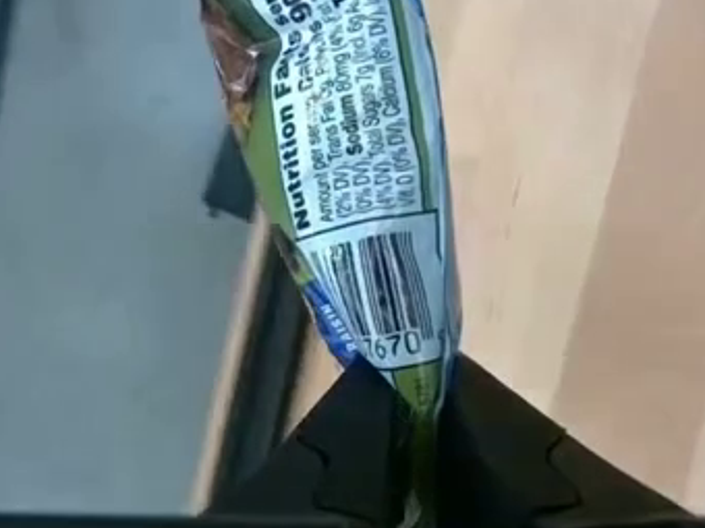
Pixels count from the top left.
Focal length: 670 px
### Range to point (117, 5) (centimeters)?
137.9cm

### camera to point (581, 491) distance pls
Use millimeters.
65mm

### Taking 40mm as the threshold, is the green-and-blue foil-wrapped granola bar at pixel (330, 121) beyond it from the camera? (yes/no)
yes

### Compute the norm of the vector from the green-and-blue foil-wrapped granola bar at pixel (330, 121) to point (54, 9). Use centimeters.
159.7cm

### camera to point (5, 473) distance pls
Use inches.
55.3in

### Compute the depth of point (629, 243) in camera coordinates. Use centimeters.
23.2cm

